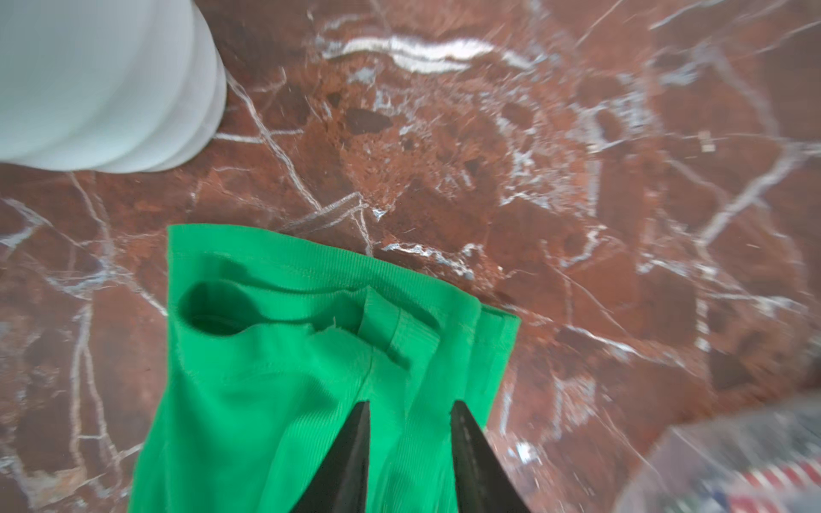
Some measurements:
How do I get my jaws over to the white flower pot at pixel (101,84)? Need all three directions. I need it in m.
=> 0.104 to the left, 0.092 up, 0.049 forward
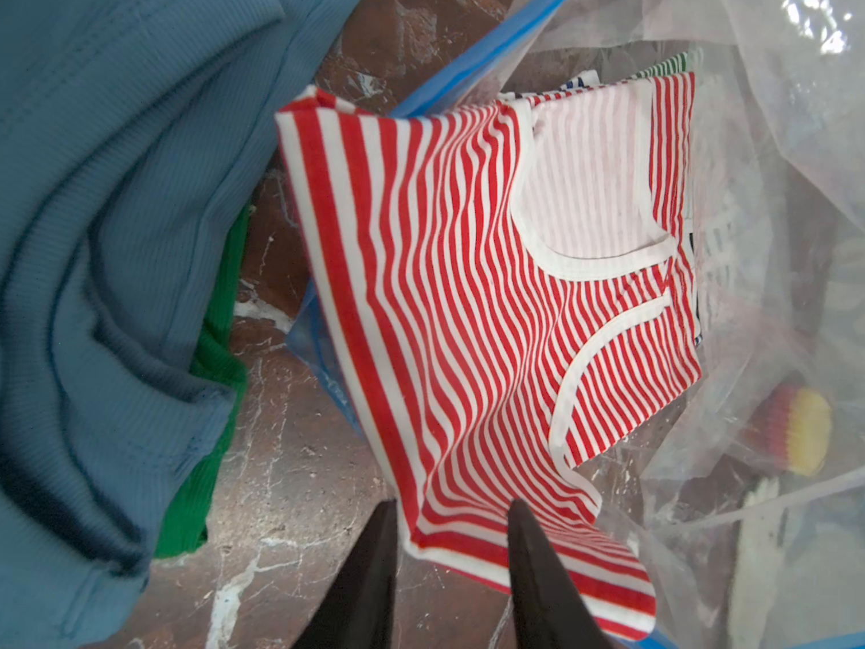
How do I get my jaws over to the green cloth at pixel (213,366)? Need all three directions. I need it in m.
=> 0.085 to the left, 0.007 up, 0.051 forward
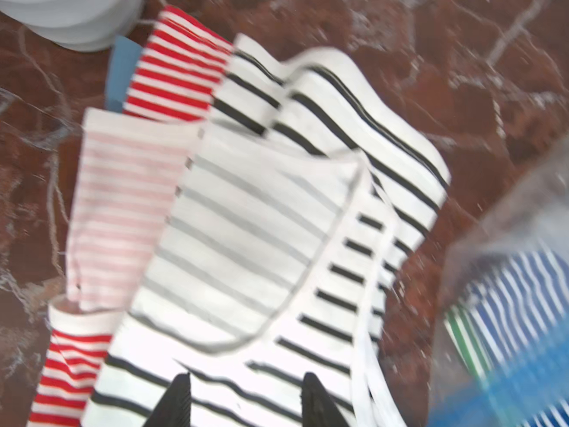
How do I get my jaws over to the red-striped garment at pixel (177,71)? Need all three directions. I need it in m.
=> 0.044 to the left, 0.086 up, 0.151 forward
